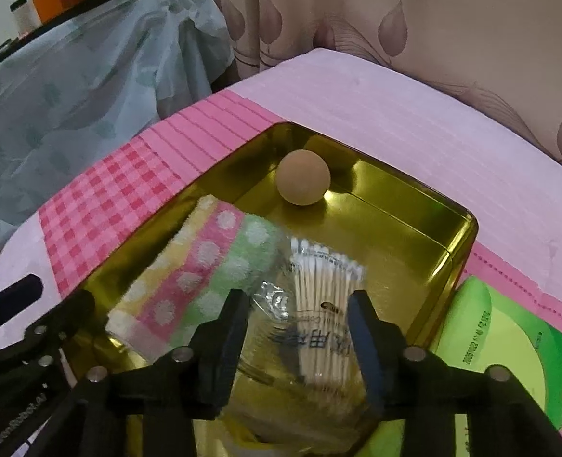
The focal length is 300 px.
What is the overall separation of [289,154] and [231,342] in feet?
0.556

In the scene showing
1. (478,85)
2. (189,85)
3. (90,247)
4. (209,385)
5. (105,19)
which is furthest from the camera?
(189,85)

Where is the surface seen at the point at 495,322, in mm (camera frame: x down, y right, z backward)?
(46, 101, -109)

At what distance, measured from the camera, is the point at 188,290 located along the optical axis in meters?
0.168

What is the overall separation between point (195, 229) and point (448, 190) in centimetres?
21.8

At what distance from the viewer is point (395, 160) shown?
26.8 cm

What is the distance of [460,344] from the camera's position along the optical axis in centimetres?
10.7

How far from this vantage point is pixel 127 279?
0.188 m

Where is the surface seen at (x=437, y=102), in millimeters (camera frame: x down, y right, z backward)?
(-164, 203, -325)

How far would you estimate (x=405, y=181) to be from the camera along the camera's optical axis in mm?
190

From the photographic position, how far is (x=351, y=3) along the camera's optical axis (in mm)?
357

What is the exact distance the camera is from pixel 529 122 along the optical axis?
0.256 m

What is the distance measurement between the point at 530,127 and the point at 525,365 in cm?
32.3

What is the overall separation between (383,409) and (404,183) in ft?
0.530

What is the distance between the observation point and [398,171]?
192 mm

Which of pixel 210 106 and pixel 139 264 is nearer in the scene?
pixel 139 264

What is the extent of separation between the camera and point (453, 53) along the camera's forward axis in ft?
0.945

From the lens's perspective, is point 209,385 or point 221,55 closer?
point 209,385

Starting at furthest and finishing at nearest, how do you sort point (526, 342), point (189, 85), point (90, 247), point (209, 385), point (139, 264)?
point (189, 85) → point (90, 247) → point (139, 264) → point (526, 342) → point (209, 385)

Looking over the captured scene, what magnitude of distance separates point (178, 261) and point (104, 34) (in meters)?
0.656

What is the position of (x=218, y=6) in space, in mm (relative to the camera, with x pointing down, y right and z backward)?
(-564, -169, -592)

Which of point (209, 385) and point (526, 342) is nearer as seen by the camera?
point (209, 385)

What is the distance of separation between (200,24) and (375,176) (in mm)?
690
